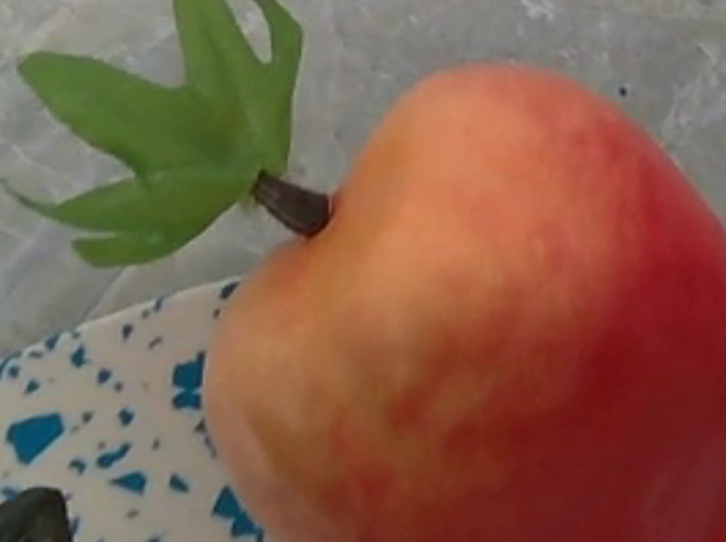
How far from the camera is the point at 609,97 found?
174 mm

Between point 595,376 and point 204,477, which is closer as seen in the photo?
point 595,376

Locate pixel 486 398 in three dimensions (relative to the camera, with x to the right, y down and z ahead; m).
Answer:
(0.011, 0.011, 0.099)

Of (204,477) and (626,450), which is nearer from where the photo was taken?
(626,450)

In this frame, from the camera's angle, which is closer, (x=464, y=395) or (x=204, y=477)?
(x=464, y=395)

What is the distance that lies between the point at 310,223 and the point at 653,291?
0.035m

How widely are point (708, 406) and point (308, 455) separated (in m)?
0.041

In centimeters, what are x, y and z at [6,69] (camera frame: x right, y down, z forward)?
(-5.5, -3.2, 17.3)

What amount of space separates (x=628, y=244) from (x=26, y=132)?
4.12 inches

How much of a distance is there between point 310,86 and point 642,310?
0.086 meters

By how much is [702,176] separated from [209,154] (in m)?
0.092

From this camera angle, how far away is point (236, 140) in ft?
0.365

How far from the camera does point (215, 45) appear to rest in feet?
0.357

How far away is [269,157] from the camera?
0.114 meters

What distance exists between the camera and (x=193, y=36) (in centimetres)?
10.9

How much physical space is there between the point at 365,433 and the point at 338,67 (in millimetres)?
88

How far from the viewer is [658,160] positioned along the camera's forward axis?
0.103 m

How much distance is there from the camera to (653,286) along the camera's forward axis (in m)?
0.102

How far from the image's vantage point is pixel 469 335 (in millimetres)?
98

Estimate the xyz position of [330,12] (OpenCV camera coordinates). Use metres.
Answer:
(-0.005, -0.043, 0.178)

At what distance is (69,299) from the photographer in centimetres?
16.0
